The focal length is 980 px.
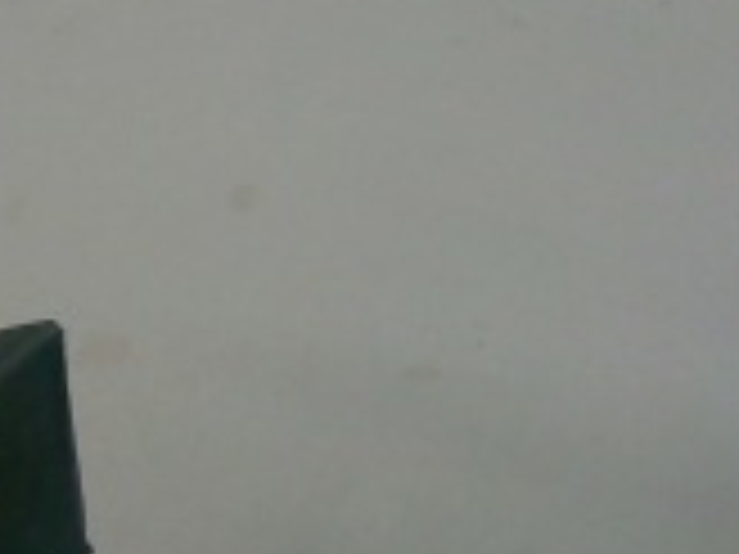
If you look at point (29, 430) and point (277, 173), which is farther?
point (277, 173)

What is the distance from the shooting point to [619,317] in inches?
6.81

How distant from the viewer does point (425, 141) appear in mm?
209

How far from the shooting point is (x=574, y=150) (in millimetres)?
202

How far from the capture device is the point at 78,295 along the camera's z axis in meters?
0.194

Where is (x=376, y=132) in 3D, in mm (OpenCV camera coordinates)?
(2, -31, 214)

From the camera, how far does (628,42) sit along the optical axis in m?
0.223

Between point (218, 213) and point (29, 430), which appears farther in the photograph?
point (218, 213)

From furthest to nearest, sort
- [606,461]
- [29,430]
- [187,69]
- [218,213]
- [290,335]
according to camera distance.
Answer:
1. [187,69]
2. [218,213]
3. [290,335]
4. [606,461]
5. [29,430]

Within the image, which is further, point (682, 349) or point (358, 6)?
point (358, 6)

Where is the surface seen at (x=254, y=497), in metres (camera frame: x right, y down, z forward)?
(-0.018, 0.036, 0.160)

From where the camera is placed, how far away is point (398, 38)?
0.234 m

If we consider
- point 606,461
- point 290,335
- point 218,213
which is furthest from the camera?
point 218,213

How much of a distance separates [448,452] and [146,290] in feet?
0.227

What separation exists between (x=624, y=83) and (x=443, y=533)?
11.3 cm

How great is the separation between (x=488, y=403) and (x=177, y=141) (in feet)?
0.318

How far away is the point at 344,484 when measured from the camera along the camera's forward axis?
15.9 centimetres

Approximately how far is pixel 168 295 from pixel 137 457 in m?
0.035

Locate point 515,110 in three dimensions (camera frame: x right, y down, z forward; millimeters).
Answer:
(32, -36, 212)

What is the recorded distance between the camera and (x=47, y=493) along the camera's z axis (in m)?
0.086

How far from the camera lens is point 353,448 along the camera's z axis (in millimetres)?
163

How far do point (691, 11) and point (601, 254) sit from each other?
8.1 centimetres

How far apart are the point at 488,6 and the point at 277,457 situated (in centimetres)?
12.9
